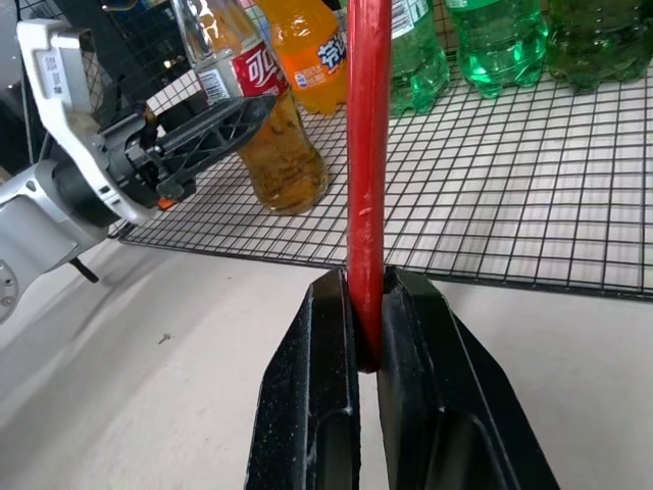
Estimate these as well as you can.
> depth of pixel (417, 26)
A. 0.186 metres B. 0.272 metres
B
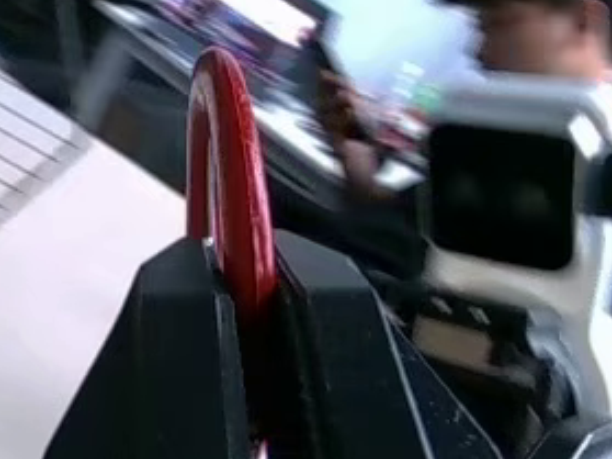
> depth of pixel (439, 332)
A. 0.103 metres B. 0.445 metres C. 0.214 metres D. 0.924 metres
C
